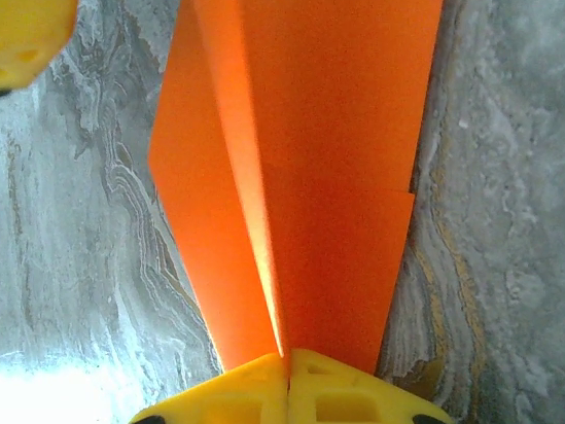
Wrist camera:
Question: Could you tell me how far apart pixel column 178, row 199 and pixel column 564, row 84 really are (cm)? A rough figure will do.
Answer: 11cm

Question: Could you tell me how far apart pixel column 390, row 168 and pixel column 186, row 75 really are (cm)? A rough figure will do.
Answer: 8cm

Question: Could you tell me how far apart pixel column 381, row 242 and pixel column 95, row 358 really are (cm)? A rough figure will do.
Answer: 13cm

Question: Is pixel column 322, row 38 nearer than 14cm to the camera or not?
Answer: yep

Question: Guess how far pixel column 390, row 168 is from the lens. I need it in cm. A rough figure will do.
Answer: 9cm

